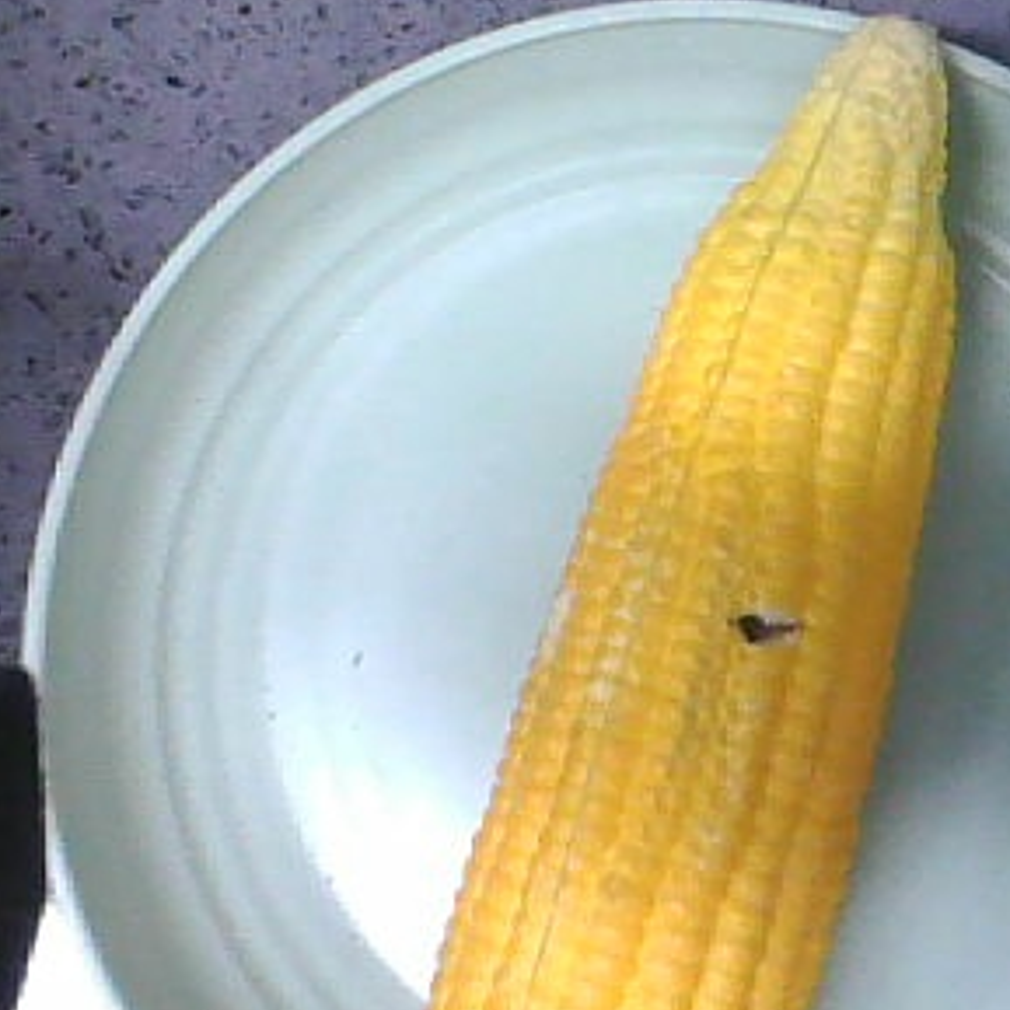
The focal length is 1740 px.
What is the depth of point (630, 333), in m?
0.274
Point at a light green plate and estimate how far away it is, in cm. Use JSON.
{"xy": [333, 449], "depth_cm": 27.4}
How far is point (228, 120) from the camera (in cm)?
29.5
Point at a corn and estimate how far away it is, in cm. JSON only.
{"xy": [669, 840], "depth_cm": 22.2}
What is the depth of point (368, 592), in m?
0.273
